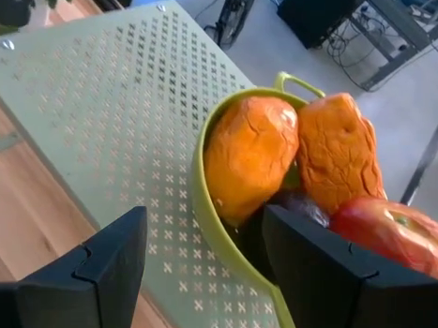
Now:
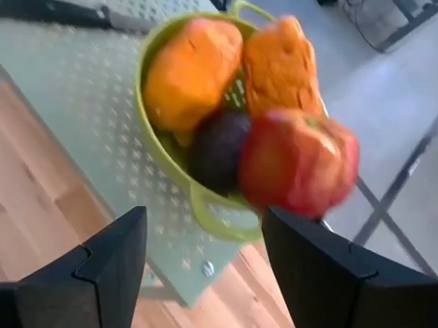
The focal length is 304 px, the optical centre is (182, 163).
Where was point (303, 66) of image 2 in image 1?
[366, 145]
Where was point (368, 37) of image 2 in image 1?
[353, 77]
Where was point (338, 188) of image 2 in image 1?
out of view
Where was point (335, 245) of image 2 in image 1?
on the gripper
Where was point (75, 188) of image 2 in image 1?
hidden
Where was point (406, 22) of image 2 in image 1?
[386, 62]
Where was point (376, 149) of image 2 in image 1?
hidden
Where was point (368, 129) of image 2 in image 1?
hidden
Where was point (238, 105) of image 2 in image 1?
[293, 183]
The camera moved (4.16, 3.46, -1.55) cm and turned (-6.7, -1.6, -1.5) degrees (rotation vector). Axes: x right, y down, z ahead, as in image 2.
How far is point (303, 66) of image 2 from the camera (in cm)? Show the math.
In image 1: (366, 145)
Lens distortion: small
With the camera's turn undone = (366, 145) rotated by (6.7, 1.6, 1.5) degrees = (381, 113)
Disparity in x = 381 − 303 = 78 px
Pixels from centre = 381 − 182 = 199 px
Depth = (focal length × move right − pixels from centre × move ahead) / disparity = (304 × 4.16 − 199 × (-1.55)) / 78 = (1264.64 − (-308.45)) / 78 = 1573.09 / 78 = 20.2 cm
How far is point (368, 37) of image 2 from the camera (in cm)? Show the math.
In image 1: (353, 77)
Lens distortion: small
With the camera's turn undone = (353, 77) rotated by (6.7, 1.6, 1.5) degrees = (375, 40)
Disparity in x = 375 − 368 = 7 px, too small to triangulate
Estimated depth ≈ 246.5 cm
